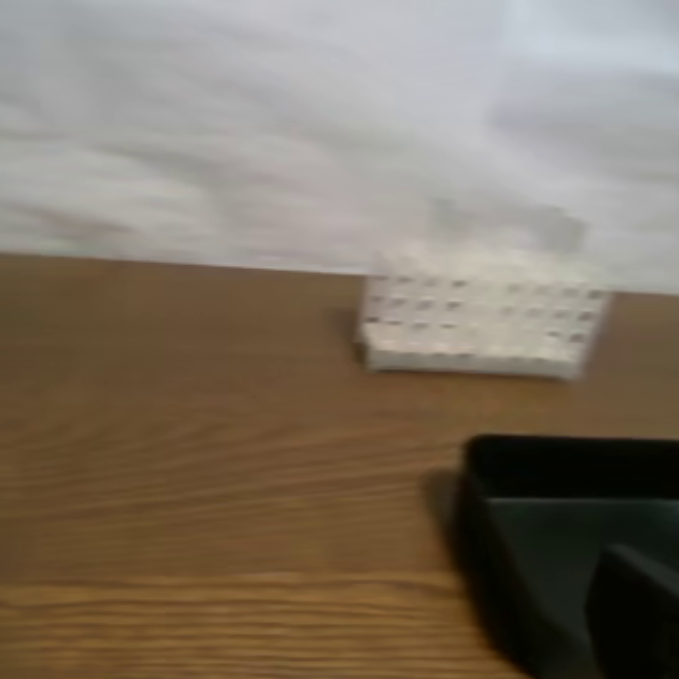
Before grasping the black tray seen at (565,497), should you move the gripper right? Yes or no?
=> Yes.
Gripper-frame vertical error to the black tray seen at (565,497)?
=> 17.8 cm down.
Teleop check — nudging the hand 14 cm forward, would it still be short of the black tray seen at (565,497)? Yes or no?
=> Yes.
